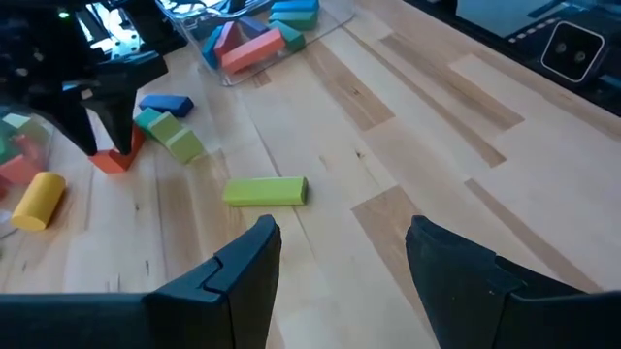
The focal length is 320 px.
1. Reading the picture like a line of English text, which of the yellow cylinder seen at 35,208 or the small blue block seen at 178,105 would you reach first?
The yellow cylinder
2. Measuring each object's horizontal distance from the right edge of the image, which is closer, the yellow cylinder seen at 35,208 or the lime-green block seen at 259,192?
The lime-green block
